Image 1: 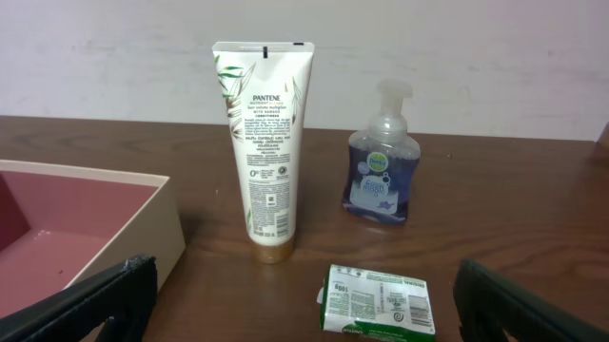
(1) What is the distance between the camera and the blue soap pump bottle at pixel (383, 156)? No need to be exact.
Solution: 33 centimetres.
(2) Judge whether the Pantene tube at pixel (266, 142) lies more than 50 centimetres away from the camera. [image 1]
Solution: No.
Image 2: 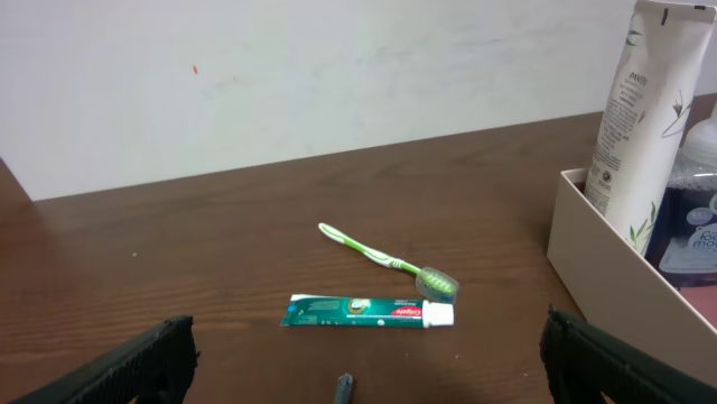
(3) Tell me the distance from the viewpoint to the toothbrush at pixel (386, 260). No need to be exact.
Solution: 36 centimetres.
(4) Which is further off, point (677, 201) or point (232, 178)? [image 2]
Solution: Point (232, 178).
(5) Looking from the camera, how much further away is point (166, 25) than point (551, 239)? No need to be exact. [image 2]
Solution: 18 centimetres.
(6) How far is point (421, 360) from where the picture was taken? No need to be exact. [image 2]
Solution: 27 centimetres.
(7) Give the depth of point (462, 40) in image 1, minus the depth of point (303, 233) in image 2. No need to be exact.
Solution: 8 centimetres.
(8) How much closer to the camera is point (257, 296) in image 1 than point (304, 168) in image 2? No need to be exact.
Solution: 31 centimetres.
